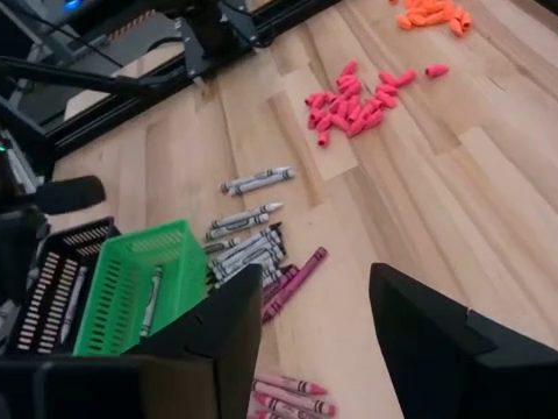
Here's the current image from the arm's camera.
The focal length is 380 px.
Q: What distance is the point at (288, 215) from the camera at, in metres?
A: about 0.402 metres
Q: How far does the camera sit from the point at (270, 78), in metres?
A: about 0.542 metres
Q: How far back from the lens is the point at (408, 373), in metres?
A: about 0.082 metres
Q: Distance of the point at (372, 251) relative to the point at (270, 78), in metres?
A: about 0.317 metres
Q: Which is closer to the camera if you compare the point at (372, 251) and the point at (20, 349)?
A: the point at (372, 251)
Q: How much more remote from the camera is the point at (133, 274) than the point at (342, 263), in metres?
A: about 0.084 metres
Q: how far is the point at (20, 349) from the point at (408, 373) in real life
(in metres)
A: about 0.465 metres
